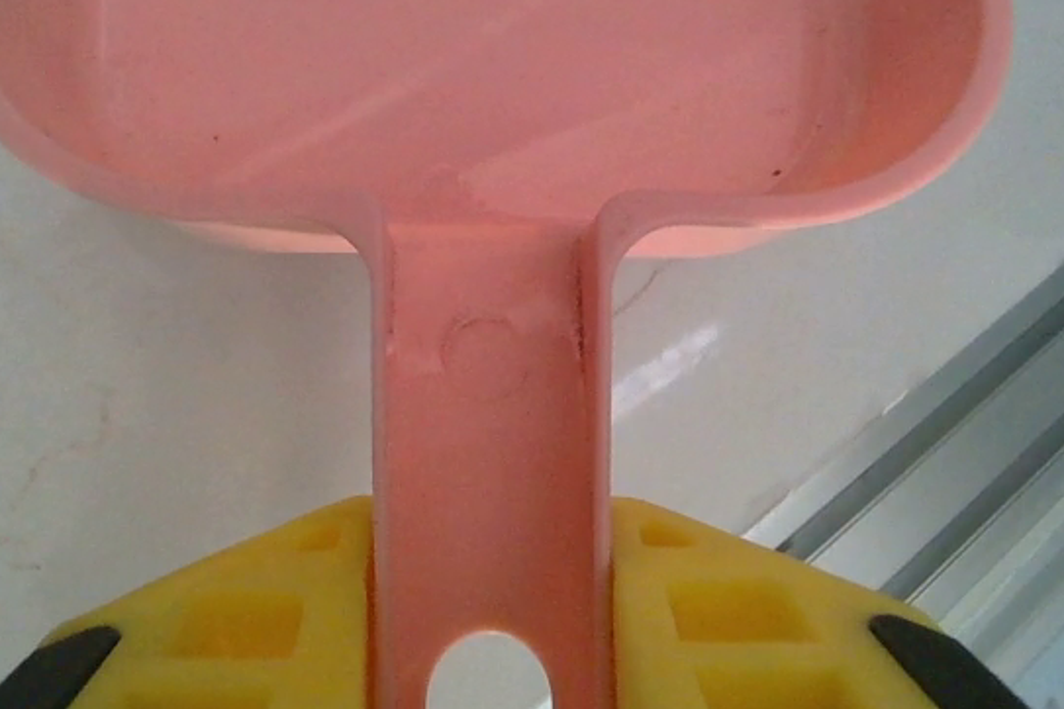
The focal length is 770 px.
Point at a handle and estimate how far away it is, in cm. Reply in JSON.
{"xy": [490, 314], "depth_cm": 8.1}
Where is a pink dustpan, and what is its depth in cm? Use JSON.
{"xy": [508, 38], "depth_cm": 12.8}
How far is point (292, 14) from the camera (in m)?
0.127
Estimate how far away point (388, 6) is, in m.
0.129
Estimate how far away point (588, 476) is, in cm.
7.9
